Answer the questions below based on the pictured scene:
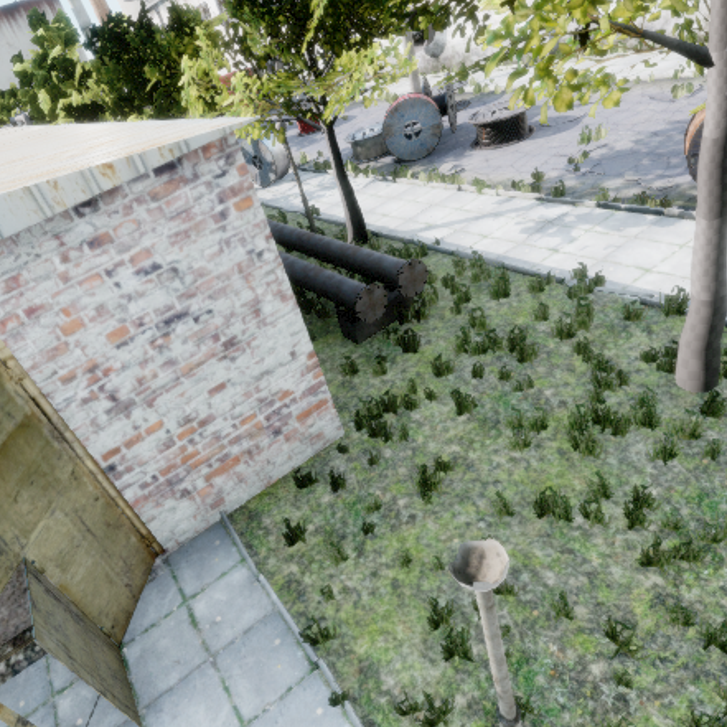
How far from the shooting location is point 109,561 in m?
6.54

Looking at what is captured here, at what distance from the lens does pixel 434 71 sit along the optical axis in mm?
31853

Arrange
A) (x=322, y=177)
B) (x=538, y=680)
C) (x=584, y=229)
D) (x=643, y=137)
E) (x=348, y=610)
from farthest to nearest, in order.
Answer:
(x=322, y=177), (x=643, y=137), (x=584, y=229), (x=348, y=610), (x=538, y=680)

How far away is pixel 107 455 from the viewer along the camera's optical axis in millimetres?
6582

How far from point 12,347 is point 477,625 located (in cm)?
606

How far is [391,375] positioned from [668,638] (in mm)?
5792

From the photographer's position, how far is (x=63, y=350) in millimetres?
5836

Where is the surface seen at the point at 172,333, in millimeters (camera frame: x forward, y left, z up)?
(6567, 2478, 366)

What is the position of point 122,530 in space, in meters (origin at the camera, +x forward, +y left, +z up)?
(6.91, 3.38, -2.34)

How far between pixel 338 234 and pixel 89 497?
1178 centimetres

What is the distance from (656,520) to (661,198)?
850 centimetres

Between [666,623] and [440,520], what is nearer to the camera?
[666,623]

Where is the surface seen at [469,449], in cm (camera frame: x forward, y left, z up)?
(808, -153, -132)

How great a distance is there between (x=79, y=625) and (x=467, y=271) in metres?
9.70

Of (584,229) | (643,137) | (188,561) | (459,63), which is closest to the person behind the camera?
(188,561)

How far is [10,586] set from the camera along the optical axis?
7739mm

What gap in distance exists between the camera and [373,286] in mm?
10175

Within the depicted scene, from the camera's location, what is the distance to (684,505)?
660 cm

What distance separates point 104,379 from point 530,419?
590 cm

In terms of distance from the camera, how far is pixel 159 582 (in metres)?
7.29

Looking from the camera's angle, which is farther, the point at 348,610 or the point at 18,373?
the point at 348,610

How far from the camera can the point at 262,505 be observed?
8081 mm

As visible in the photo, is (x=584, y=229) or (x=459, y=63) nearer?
(x=584, y=229)
